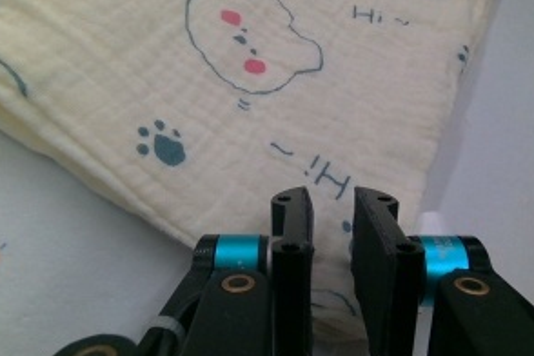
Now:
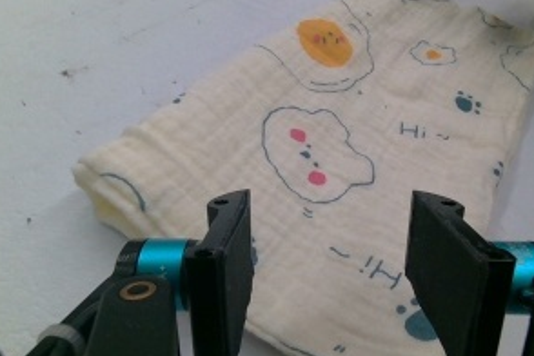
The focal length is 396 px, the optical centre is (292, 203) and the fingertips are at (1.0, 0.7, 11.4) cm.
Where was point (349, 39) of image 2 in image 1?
out of view
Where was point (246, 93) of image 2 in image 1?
out of view
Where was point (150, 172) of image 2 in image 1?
[32, 48]
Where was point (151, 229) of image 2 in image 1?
[40, 120]
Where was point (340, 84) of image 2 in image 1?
out of view
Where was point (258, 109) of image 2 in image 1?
out of view
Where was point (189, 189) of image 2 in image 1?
[90, 71]
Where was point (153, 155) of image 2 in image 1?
[36, 28]
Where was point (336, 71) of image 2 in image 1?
out of view
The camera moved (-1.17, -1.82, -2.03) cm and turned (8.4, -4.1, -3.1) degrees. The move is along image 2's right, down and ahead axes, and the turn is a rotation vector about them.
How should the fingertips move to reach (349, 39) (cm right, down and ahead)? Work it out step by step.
Same point in image 1: out of view, so can't triangulate
Depth by eye ≈ 22.9 cm
Right of the camera = (x - centre x) * depth / focal length = (349 - 292) * 22.9 / 396 = 3.3 cm
Down from the camera = (y - centre y) * depth / focal length = (39 - 203) * 22.9 / 396 = -9.5 cm
Offset = (right, down, depth) - fingertips = (3.3, -9.5, 22.9) - (1.0, 0.7, 11.4) = (2.3, -10.2, 11.5) cm
Between the fingers? no
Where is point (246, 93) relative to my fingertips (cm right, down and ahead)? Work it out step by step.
Same point in image 1: out of view, so can't triangulate
Depth by eye ≈ 17.9 cm
Right of the camera = (x - centre x) * depth / focal length = (246 - 292) * 17.9 / 396 = -2.1 cm
Down from the camera = (y - centre y) * depth / focal length = (93 - 203) * 17.9 / 396 = -5.0 cm
Offset = (right, down, depth) - fingertips = (-2.1, -5.0, 17.9) - (1.0, 0.7, 11.4) = (-3.1, -5.7, 6.5) cm
Between the fingers? no
